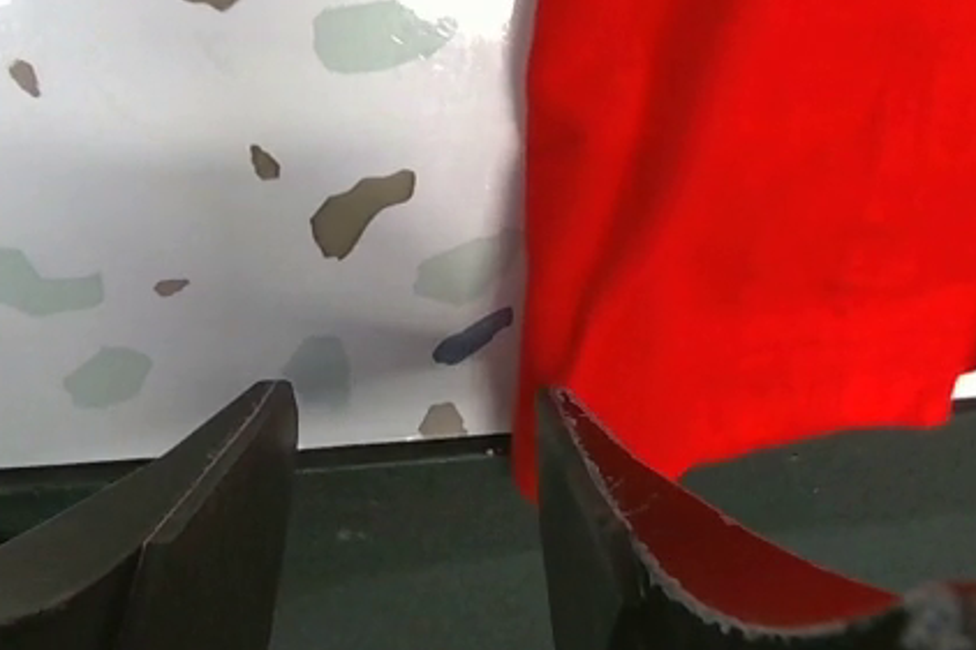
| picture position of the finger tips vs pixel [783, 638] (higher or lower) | higher |
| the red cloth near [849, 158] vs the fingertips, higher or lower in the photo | higher |
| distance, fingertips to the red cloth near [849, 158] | 89 mm |
